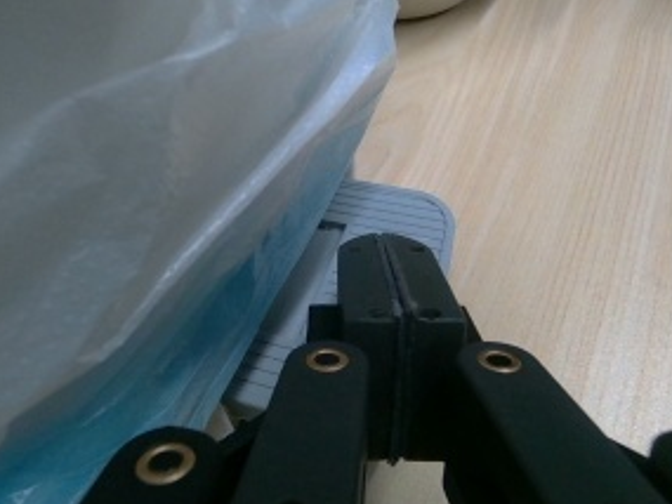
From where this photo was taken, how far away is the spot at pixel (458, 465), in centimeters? 7.1 cm, roughly.
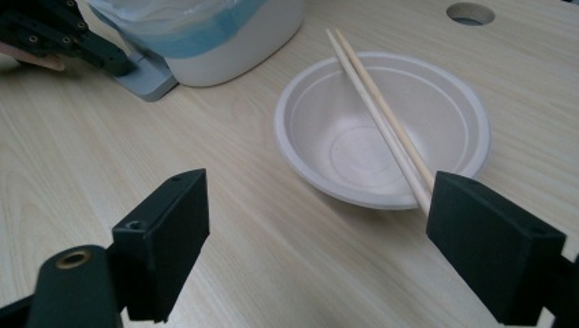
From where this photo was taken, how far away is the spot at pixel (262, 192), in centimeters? 21.3 cm, roughly.
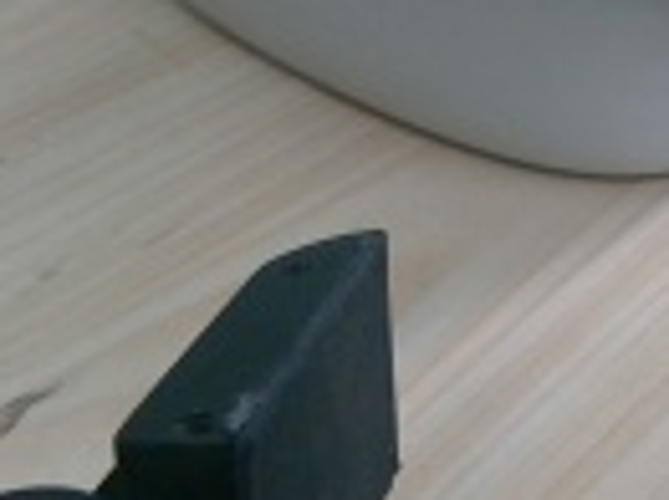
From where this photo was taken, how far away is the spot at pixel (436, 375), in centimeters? 19.2 cm, roughly.
